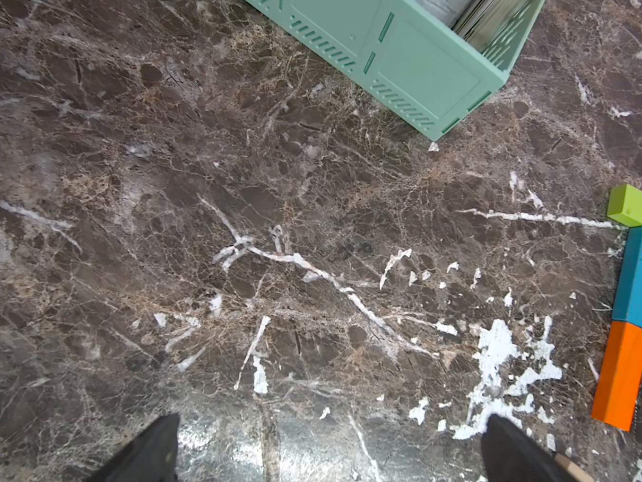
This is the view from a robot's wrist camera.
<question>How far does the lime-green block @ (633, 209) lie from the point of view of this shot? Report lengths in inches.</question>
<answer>12.1 in</answer>
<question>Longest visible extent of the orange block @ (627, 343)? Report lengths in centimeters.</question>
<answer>8.7 cm</answer>
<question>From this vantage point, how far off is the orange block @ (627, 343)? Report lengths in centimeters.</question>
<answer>29.4 cm</answer>
